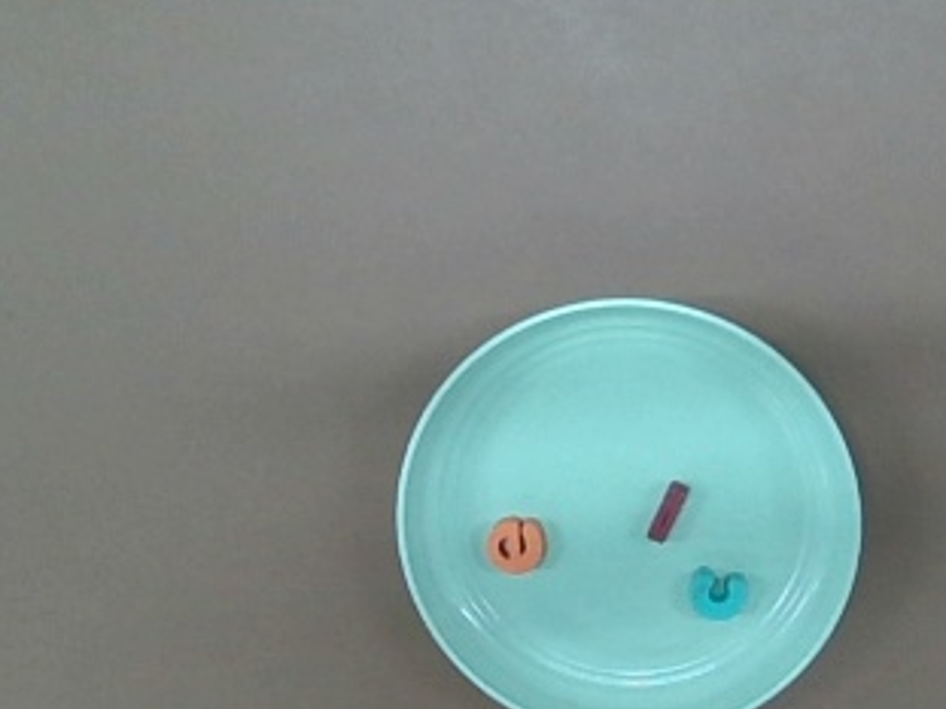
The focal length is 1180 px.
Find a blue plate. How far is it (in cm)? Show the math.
Location: (603, 403)
Endpoints: (399, 520), (859, 520)
Span in pixels = 859 - 399 = 460 px
Physical span ≈ 19.6 cm
Distance from the camera = focal length · physical span / span in pixels = 1180 · 19.6 / 460 = 50.3 cm
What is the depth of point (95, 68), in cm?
49.1
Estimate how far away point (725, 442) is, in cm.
51.3
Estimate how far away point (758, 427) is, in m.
0.510
